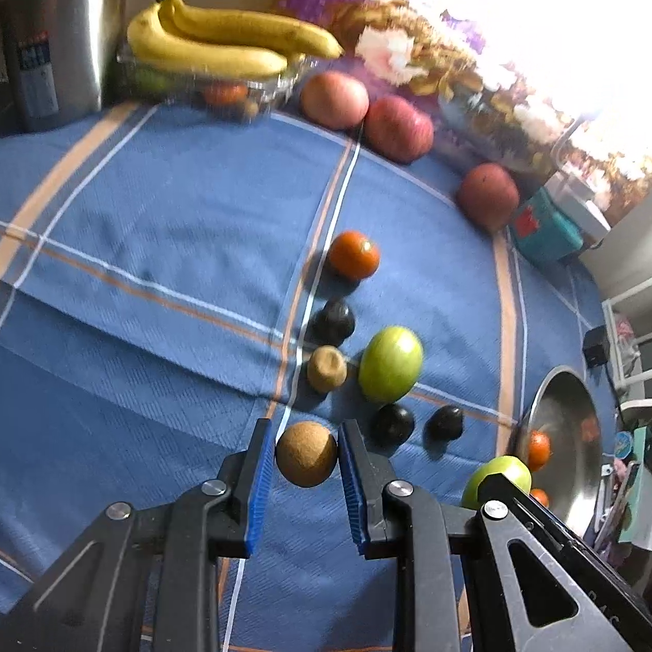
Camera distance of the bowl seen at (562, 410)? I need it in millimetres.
287 mm
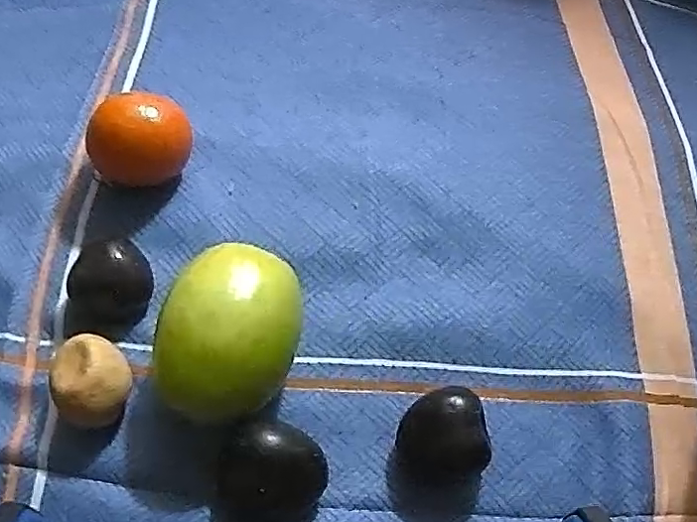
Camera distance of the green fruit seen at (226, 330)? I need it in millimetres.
153 mm
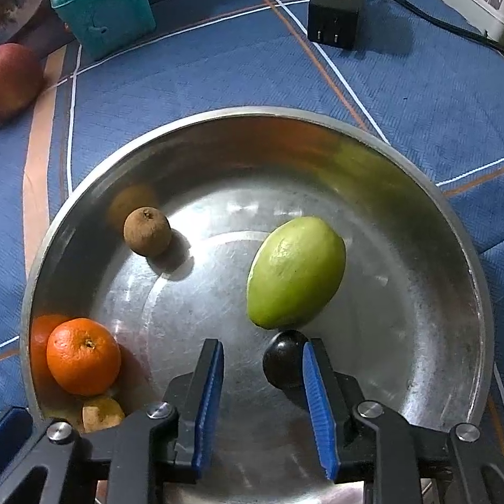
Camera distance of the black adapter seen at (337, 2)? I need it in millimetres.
179 mm
